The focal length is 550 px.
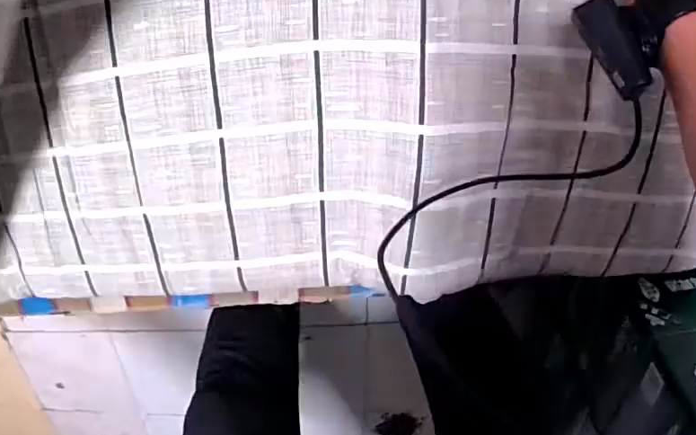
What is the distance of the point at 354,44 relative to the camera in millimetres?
495

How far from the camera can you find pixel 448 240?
0.585 metres

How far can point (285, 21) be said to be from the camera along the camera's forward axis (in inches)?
19.10

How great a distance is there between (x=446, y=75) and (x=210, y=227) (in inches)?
11.50

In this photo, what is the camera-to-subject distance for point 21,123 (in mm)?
513

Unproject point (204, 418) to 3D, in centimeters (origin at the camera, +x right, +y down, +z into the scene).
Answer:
(-16.4, 23.5, 60.0)

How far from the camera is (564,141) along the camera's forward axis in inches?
22.22

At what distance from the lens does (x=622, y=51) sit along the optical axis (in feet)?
1.081

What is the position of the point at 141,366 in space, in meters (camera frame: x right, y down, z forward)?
(-0.527, 0.384, 1.319)

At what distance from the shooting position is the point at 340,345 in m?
1.274

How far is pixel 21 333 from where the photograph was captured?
1.236m

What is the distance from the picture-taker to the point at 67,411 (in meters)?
1.408

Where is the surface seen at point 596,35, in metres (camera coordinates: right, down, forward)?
(0.173, -0.124, 0.337)
